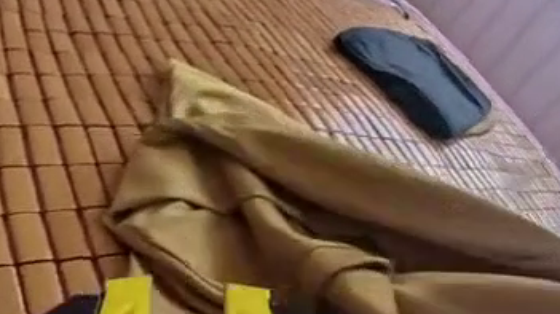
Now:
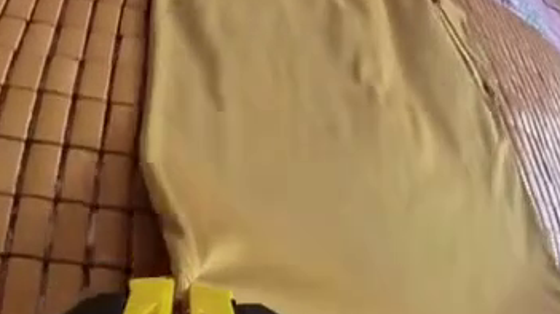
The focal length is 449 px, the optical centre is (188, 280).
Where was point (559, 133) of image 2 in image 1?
[307, 42]
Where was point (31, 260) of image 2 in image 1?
out of view
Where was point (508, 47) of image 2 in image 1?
out of view
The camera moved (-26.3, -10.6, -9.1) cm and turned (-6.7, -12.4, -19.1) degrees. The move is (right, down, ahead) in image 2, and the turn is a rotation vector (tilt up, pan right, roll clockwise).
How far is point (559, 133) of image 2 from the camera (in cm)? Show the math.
Match in image 1: (307, 42)
Lens distortion: too large to triangulate
Estimated depth ≈ 73.5 cm
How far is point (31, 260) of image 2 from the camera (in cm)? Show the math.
Match in image 1: out of view, so can't triangulate
Estimated depth ≈ 32.7 cm
